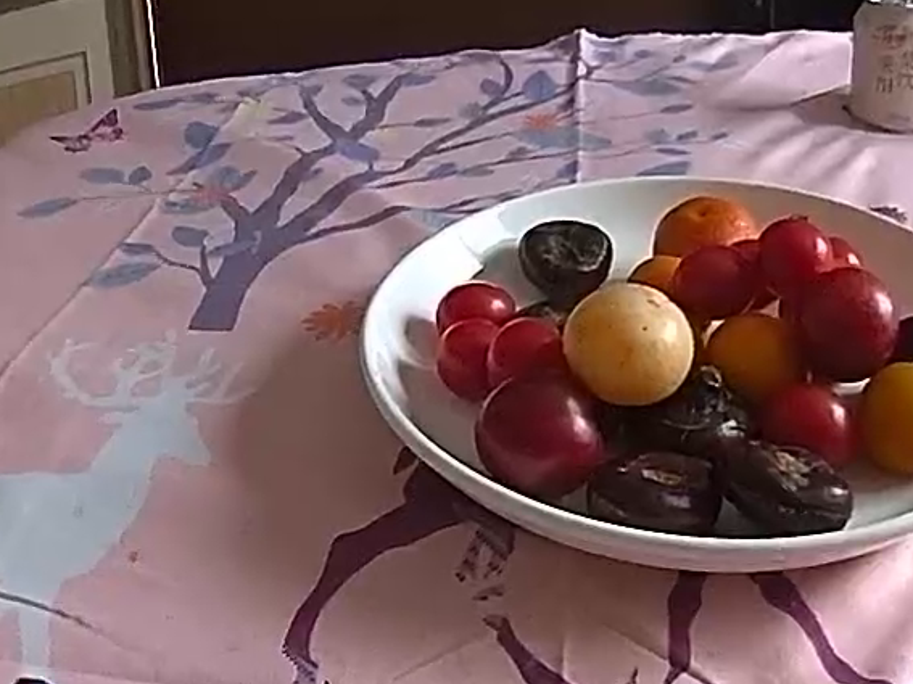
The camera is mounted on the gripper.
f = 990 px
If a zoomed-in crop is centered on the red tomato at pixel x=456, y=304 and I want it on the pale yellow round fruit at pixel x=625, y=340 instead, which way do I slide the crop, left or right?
Right.
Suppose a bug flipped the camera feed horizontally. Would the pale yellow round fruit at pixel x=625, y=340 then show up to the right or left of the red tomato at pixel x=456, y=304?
Left.
